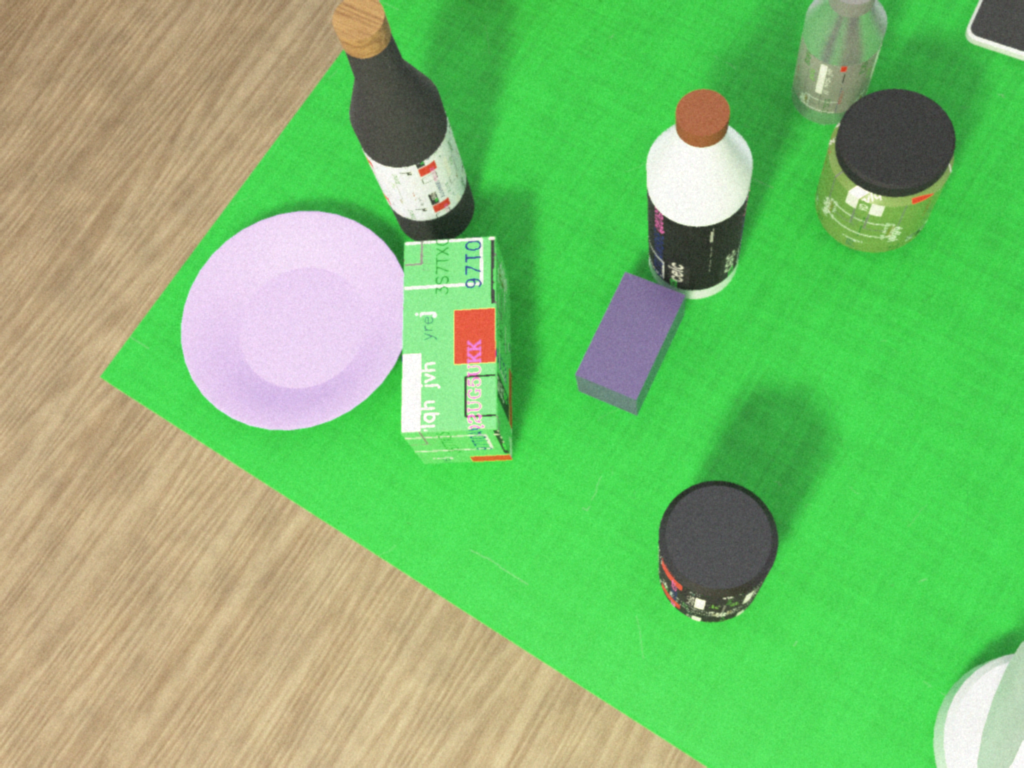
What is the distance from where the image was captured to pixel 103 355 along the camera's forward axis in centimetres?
163.1

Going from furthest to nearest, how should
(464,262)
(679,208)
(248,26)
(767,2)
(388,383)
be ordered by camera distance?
(248,26) → (767,2) → (388,383) → (464,262) → (679,208)

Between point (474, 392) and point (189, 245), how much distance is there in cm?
107.7

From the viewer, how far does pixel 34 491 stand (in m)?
1.576

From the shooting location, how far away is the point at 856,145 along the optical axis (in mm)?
721

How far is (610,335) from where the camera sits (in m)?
0.763

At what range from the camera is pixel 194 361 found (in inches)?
31.96

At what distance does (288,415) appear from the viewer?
31.25 inches

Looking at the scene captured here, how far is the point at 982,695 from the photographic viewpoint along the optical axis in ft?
2.177

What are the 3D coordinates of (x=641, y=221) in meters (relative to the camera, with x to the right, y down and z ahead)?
(0.095, -0.119, 0.827)

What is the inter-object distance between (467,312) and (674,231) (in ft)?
0.467

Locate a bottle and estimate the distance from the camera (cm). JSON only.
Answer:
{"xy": [697, 197], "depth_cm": 66.9}

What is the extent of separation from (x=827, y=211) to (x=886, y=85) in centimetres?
13.2

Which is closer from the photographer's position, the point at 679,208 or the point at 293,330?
the point at 679,208

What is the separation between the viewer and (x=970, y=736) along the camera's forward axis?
2.157 ft

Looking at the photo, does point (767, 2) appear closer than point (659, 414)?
No

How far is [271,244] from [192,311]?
0.250 ft

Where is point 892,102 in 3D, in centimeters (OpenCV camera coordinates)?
(24.5, -18.1, 72.8)
